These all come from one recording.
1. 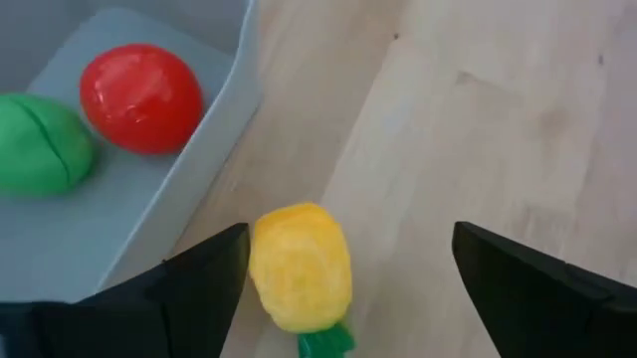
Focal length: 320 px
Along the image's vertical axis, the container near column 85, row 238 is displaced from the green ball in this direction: down.
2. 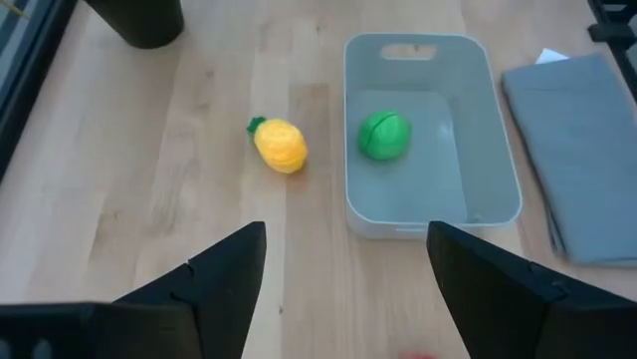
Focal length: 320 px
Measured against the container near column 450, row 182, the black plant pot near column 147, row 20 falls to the left in the image.
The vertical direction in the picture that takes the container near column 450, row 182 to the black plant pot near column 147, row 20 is up.
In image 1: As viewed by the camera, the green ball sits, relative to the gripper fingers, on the left.
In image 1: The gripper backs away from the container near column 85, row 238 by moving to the right.
